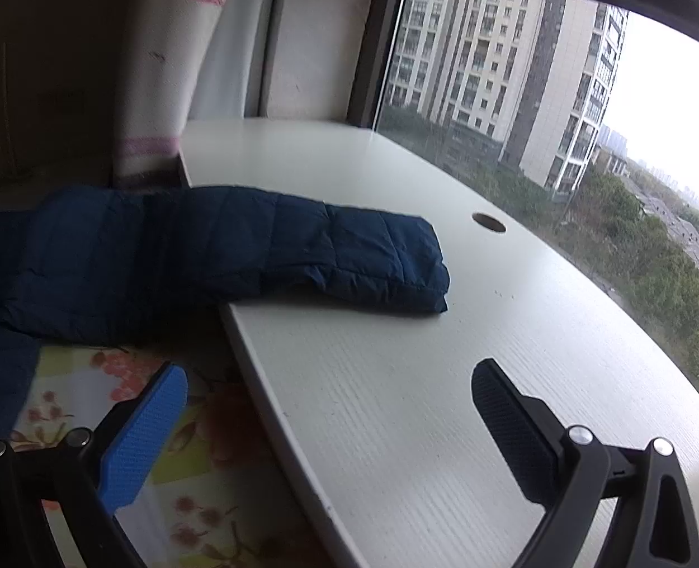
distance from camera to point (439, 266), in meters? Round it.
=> About 0.26 meters from the camera.
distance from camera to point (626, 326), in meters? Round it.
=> About 0.31 meters from the camera.
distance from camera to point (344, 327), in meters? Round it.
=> About 0.23 meters from the camera.
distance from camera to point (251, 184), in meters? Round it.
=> About 0.39 meters from the camera.
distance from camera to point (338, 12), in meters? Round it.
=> About 0.58 meters from the camera.
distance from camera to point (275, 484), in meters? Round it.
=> About 0.20 meters from the camera.
